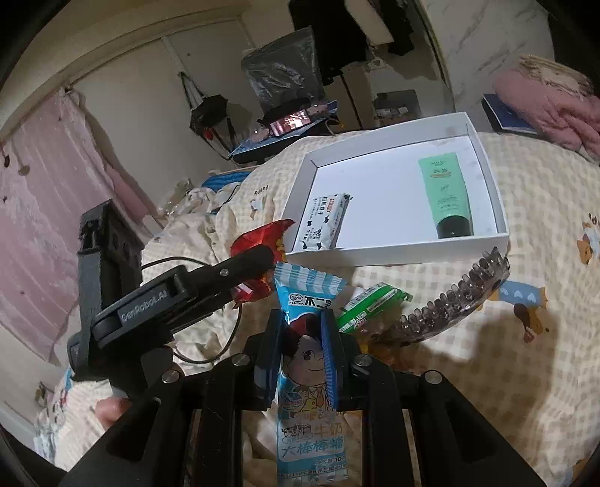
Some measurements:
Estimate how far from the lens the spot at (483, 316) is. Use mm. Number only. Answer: 134
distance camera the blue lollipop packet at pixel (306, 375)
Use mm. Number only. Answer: 99
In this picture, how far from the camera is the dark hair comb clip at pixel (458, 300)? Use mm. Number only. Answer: 142
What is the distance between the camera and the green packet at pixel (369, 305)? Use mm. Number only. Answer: 184
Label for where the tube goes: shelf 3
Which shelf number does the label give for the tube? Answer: The label says the tube goes on shelf 3.
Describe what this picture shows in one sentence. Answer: A black gripper is working over a bed with a checked cover, where small wrapped items and a brown spiky hair accessory lie near an open white box.
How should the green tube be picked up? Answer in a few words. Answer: Grip it gently, without squeezing hard.
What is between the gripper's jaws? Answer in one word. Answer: Packet
